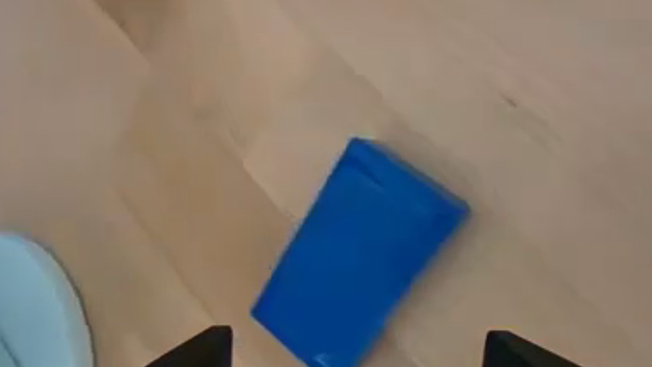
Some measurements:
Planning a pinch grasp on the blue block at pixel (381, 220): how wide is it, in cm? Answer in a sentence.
The true width of the blue block at pixel (381, 220) is 3.4 cm.
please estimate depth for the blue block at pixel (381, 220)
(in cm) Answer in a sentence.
The blue block at pixel (381, 220) lies at roughly 14.6 cm from the camera.
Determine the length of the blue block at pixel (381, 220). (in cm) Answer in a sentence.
The longest visible dimension of the blue block at pixel (381, 220) is 6.2 cm.
